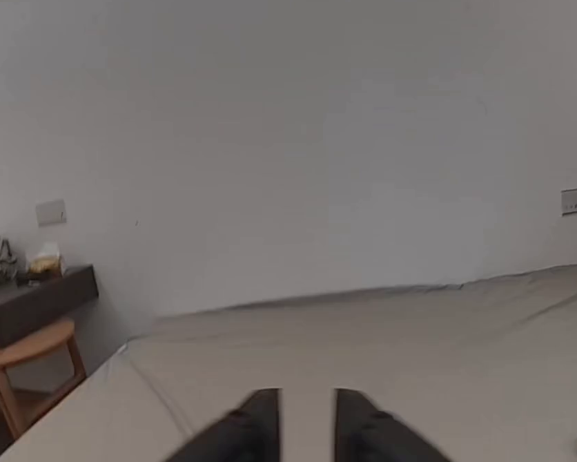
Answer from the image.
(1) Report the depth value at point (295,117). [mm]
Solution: It's about 1385 millimetres away.
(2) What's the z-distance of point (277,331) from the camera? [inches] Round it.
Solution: I'd estimate 49 inches.
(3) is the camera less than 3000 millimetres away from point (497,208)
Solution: Yes.
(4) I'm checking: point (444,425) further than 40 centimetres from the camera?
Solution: Yes.
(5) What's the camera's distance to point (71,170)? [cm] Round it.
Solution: Roughly 152 centimetres.
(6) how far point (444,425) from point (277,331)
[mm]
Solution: 686 millimetres or so.
